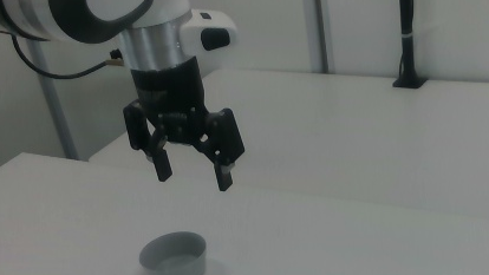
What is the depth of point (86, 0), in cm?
65.4
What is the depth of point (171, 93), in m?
0.798
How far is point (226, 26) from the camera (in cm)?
78.5
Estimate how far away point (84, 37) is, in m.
0.678
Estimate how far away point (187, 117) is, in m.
0.832
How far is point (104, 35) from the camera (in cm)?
69.1
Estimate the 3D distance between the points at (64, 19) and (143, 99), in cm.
16.5
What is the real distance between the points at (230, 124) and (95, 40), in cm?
19.3
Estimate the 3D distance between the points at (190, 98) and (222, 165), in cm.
9.1
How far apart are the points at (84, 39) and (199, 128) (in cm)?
18.7
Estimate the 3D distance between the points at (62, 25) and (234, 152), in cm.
25.1
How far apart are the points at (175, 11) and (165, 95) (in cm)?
9.3
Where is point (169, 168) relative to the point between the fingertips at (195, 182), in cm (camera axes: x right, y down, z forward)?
-3.6, -2.0, 1.8
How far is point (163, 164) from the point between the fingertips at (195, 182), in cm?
4.8
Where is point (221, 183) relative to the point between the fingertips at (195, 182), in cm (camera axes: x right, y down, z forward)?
3.7, 0.4, -3.5
